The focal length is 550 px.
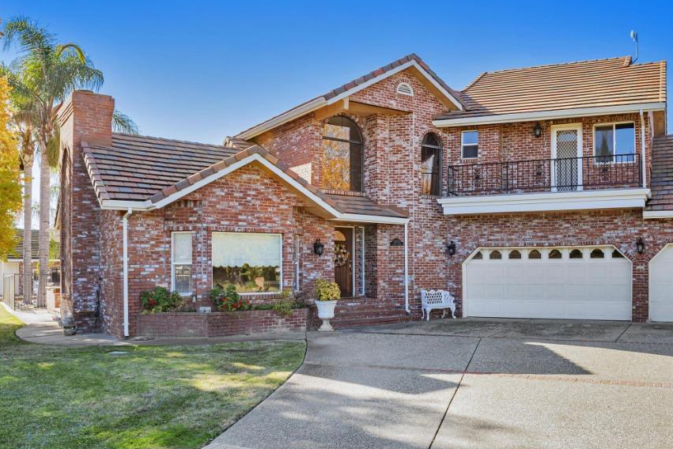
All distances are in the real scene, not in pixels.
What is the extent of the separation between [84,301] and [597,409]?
44.4 feet

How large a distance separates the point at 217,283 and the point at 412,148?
7482 mm

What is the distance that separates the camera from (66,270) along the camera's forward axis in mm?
17398

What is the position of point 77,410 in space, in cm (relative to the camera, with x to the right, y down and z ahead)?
(-297, 221, 685)

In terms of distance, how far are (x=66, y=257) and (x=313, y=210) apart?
7.44 m

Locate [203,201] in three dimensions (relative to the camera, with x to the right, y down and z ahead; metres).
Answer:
(-3.03, -0.48, 14.06)

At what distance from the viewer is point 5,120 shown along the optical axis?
18.2 m

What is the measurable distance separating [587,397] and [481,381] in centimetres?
158

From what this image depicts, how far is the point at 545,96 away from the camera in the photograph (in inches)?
704

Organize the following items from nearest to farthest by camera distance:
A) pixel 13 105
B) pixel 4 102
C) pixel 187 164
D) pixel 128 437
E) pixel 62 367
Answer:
pixel 128 437
pixel 62 367
pixel 187 164
pixel 4 102
pixel 13 105

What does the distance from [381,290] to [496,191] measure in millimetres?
4766

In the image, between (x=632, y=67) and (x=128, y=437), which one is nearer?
(x=128, y=437)

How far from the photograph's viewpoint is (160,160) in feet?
51.9

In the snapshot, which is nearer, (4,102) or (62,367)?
(62,367)

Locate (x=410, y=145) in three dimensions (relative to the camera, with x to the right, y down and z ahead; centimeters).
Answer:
(246, -246, 1773)

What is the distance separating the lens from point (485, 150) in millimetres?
17562

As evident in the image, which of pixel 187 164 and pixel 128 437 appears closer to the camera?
pixel 128 437

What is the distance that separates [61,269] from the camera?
19.7 m

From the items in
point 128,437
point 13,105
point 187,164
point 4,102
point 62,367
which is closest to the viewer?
point 128,437

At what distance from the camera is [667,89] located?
1612 centimetres

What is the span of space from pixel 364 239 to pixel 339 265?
113 centimetres

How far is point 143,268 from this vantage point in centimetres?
1349

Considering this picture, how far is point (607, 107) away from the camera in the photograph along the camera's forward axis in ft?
50.5
